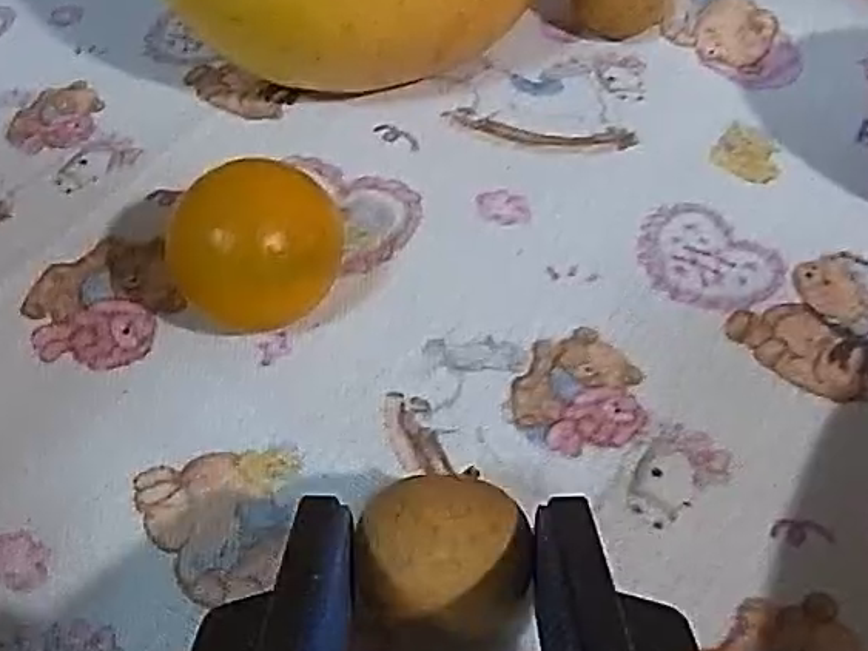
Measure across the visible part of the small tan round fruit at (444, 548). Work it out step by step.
True size ≈ 2.0 cm
Opposite edges: (444, 475), (444, 630)
Size in pixels = 630 − 475 = 155 px
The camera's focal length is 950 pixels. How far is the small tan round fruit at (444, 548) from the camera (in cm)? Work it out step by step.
Distance = focal length × true size / size in pixels = 950 × 2.0 / 155 = 12.3 cm
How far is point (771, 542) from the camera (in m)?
0.136
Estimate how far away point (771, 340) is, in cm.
16.2
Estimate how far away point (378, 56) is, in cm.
18.1
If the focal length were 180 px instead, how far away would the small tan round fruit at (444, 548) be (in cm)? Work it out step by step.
Distance = focal length × true size / size in pixels = 180 × 2.0 / 155 = 2.3 cm
